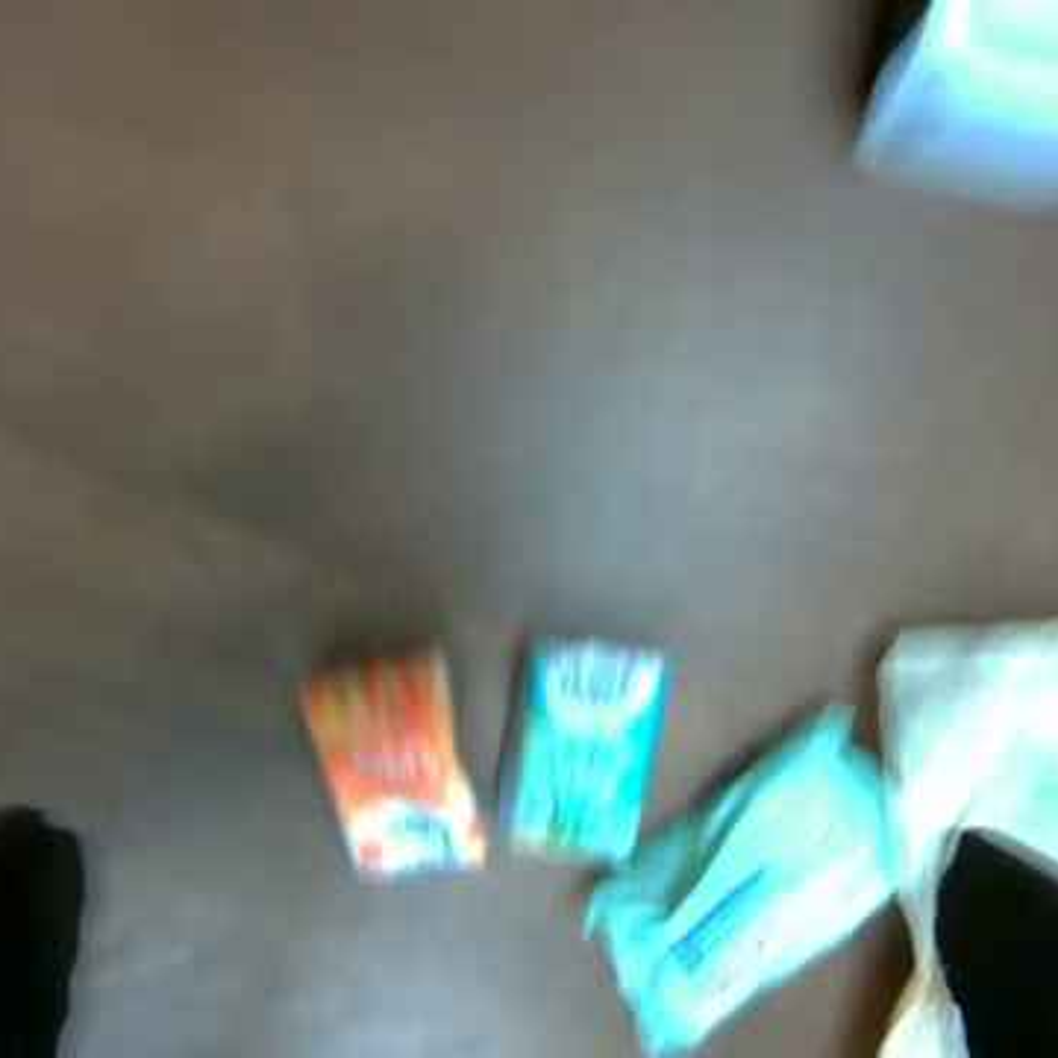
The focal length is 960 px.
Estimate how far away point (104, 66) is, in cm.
34.2
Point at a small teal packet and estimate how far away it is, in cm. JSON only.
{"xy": [595, 686], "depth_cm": 33.8}
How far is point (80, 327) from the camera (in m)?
0.348
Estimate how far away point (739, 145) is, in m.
0.357
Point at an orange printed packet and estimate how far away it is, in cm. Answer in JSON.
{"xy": [377, 706], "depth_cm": 33.3}
